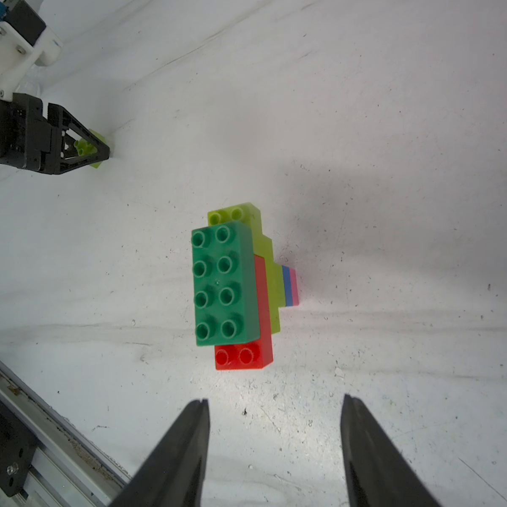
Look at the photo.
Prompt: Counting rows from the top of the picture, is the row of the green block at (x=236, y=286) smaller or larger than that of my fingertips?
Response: smaller

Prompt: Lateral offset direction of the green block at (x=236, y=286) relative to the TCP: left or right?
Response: left

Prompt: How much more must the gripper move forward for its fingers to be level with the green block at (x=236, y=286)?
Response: 7.1 cm

